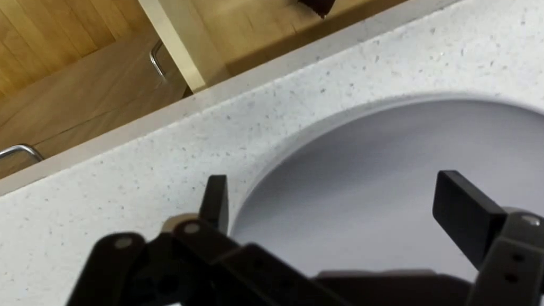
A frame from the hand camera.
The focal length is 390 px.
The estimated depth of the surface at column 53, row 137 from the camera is 0.470m.
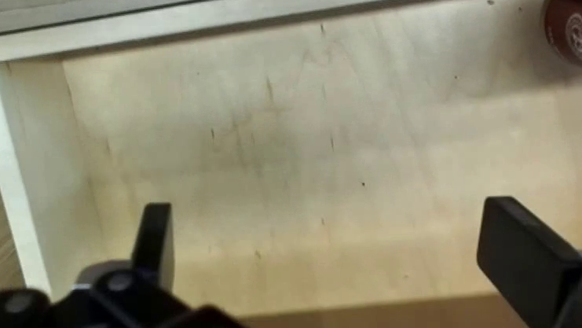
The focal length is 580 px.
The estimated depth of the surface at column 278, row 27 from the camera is 0.351m.
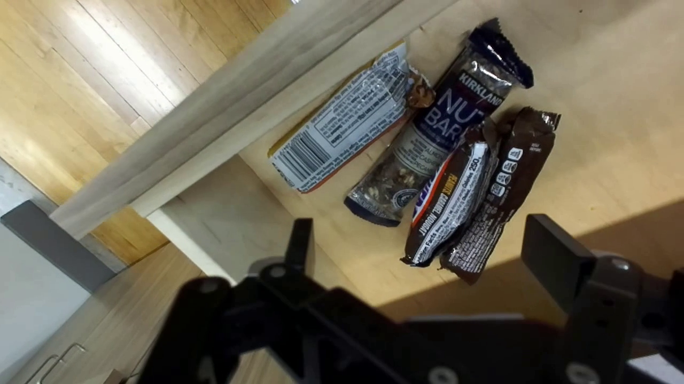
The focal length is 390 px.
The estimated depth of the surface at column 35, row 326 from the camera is 1.401m.
